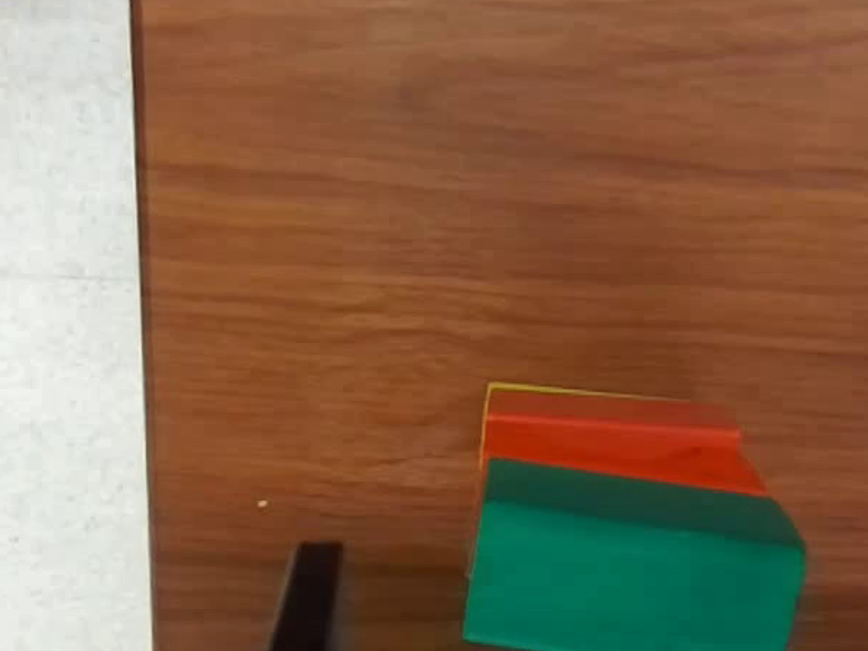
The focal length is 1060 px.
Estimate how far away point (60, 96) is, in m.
1.099
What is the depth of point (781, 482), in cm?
32.8
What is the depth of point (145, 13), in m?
0.305
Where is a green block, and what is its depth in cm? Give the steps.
Position in the image: (635, 572)
Edges: (474, 549), (796, 597)
Apparent span = sqrt((796 - 474)^2 + (597 - 549)^2) = 326 px
Real span ≈ 6.6 cm
Depth = focal length * real span / apparent span = 1060 * 6.6 / 326 = 21.5 cm
